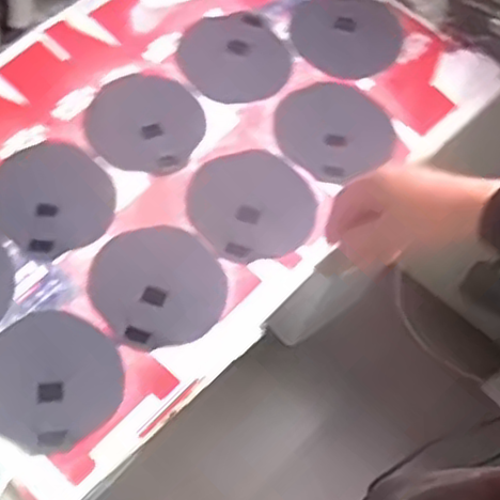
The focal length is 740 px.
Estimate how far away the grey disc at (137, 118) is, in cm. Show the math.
Edges: (83, 124), (206, 124)
Real size ≈ 15.2 cm
Apparent size = 206 − 83 = 123 px
Distance from the camera = focal length × real size ÷ apparent size = 740 × 15.2 ÷ 123 = 91.4 cm
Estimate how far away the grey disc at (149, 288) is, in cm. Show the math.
Edges: (87, 288), (229, 288)
Real size ≈ 15.6 cm
Apparent size = 229 − 87 = 142 px
Distance from the camera = focal length × real size ÷ apparent size = 740 × 15.6 ÷ 142 = 81.3 cm
